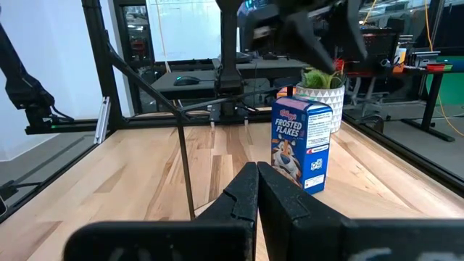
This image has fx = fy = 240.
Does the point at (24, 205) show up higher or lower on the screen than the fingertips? The point at (24, 205) is lower in the picture.
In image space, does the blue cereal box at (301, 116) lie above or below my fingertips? In the picture, the blue cereal box at (301, 116) is above the fingertips.
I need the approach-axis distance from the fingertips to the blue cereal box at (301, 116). Around 0.177 m forward.
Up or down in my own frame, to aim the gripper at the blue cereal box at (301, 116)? Go down.
